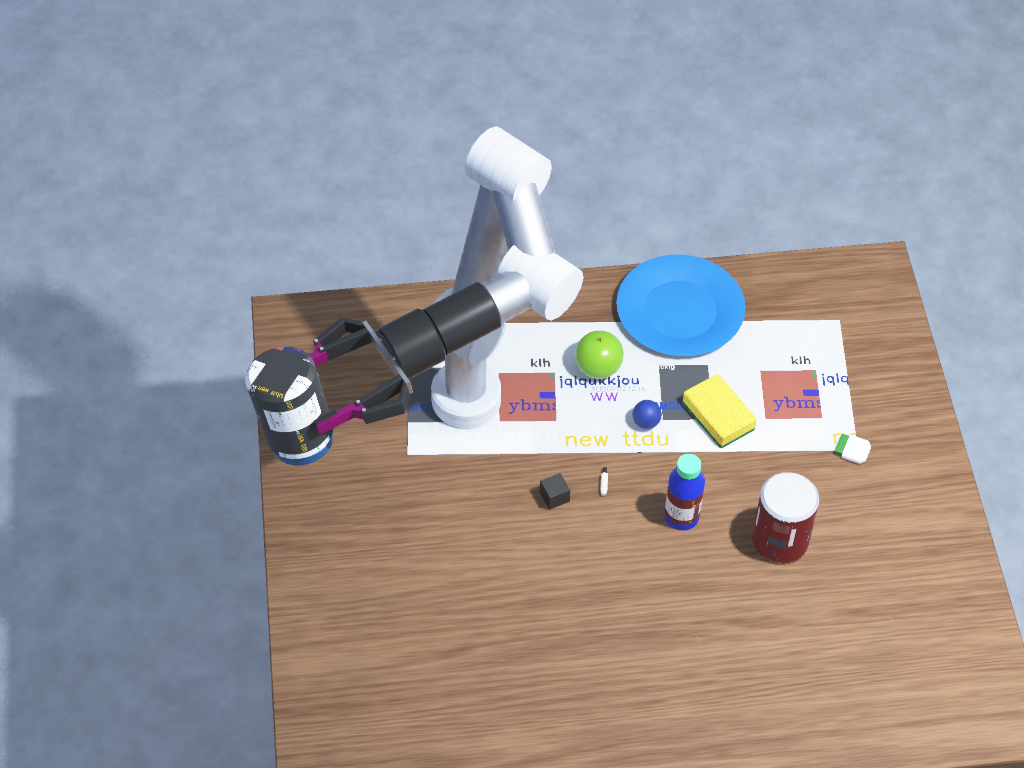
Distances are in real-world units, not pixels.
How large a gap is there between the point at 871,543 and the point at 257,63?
185.2 centimetres

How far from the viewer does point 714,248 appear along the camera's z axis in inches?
146.21

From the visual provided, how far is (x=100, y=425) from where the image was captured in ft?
11.397

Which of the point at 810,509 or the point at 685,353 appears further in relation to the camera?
the point at 685,353

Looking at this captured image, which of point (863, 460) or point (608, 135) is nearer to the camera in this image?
point (863, 460)

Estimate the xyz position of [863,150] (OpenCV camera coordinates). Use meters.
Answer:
(0.669, -0.444, 3.857)

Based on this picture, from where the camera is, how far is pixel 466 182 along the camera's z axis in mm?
3802

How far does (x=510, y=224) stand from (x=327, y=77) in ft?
5.279

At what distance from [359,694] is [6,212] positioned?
161.2 centimetres

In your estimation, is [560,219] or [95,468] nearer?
[95,468]

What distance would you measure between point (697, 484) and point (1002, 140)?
62.78 inches

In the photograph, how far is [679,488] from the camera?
101.35 inches

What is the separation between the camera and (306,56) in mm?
3989

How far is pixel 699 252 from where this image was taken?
3.708 meters

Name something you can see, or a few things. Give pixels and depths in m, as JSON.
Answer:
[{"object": "plate", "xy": [681, 305], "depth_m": 2.856}, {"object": "plug", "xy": [853, 448], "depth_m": 2.709}]

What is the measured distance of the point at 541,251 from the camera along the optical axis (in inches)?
95.82

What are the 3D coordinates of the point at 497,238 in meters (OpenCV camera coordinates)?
(-0.018, -0.180, 2.503)

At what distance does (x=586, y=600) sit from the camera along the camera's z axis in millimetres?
2584
